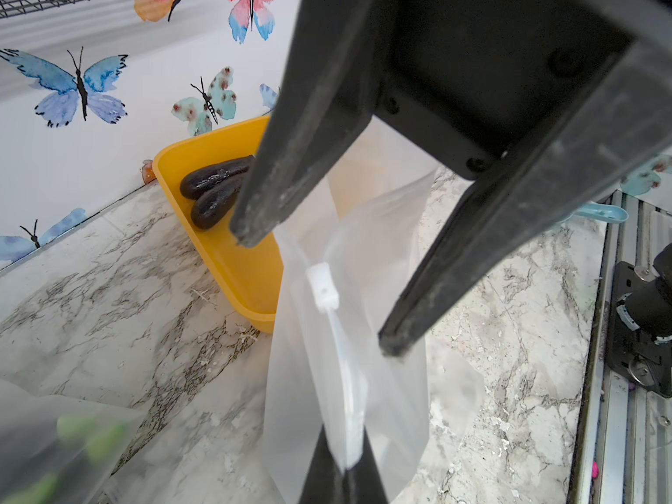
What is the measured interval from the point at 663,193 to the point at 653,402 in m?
0.430

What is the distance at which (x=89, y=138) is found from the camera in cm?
44.1

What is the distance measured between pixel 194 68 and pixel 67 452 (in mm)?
537

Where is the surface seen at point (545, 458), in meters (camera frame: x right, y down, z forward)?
(0.232, 0.214, 0.319)

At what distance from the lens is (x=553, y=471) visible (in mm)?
312

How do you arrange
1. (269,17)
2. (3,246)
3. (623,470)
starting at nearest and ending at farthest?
(623,470)
(3,246)
(269,17)

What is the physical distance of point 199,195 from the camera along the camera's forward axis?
48.0cm

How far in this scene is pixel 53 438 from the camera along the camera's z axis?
269 mm

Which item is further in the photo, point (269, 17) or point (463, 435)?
point (269, 17)

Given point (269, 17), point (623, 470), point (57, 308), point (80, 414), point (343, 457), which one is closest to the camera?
point (343, 457)

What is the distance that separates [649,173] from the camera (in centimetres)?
57.1

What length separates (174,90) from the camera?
51.0 cm

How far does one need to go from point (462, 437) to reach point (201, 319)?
0.341m

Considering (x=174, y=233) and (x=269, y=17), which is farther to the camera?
(x=269, y=17)

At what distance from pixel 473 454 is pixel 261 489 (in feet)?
0.742

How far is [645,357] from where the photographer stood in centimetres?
37.6

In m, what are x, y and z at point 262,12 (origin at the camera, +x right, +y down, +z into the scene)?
(-0.141, -0.430, 0.575)

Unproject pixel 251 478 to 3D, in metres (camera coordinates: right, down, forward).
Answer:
(-0.085, 0.212, 0.289)

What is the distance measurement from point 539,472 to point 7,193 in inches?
28.64

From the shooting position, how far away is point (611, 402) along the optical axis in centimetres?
35.8

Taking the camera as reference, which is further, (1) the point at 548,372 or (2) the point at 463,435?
(1) the point at 548,372

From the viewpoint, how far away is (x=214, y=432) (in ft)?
1.017

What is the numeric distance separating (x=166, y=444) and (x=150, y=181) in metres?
0.427
